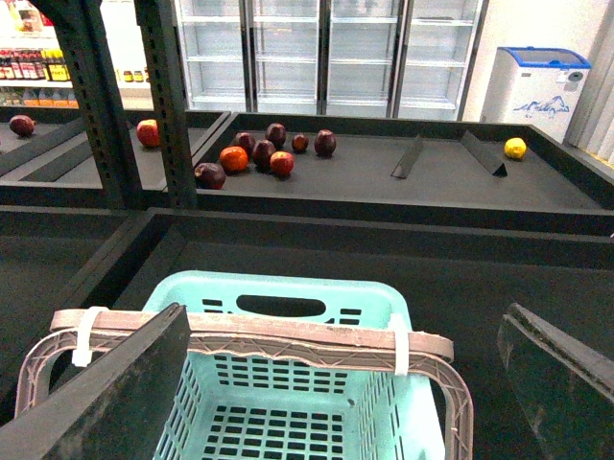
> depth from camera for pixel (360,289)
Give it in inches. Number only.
17.5
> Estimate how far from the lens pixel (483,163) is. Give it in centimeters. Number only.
132.1
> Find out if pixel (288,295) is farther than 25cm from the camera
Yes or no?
Yes.
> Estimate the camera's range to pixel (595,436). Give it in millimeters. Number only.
71
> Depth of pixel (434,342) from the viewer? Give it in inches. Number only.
9.8
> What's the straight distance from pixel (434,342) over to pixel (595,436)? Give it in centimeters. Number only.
18.3
